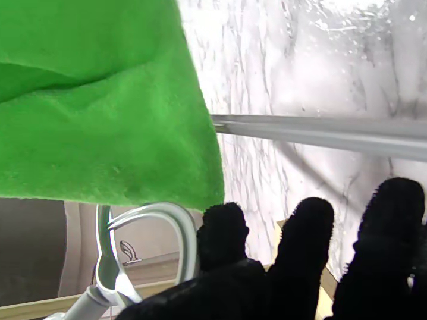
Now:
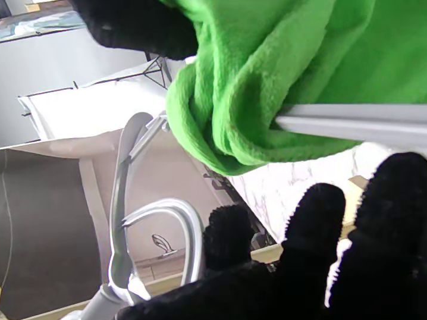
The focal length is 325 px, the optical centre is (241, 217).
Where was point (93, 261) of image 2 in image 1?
[58, 260]
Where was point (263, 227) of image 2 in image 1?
hidden
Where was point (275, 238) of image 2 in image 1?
hidden
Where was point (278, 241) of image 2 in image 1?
hidden
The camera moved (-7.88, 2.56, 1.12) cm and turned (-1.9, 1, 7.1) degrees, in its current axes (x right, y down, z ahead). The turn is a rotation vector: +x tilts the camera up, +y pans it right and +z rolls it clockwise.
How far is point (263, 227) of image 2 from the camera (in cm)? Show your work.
Match in image 1: hidden, so can't triangulate
Depth ≈ 68.7 cm
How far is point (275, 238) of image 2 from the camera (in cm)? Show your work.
Match in image 1: hidden, so can't triangulate
Depth ≈ 63.7 cm
